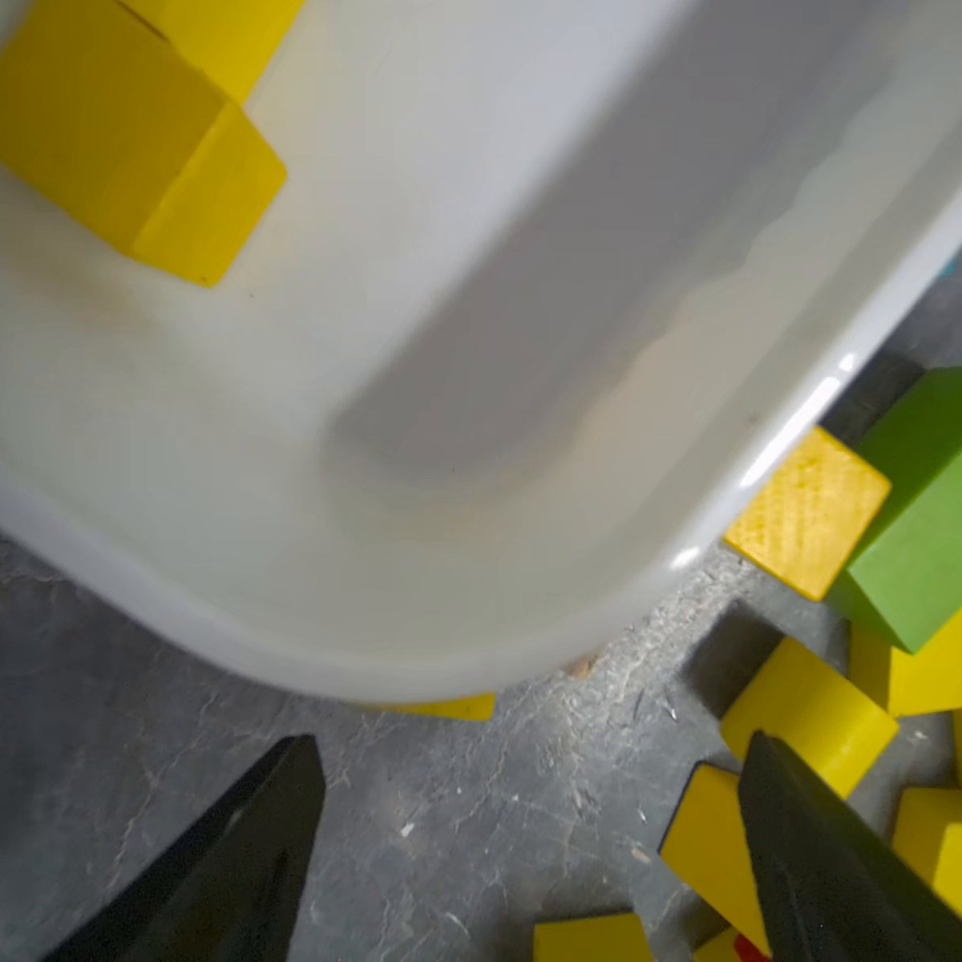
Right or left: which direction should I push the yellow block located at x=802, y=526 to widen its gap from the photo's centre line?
right

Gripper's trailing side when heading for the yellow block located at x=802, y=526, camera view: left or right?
left

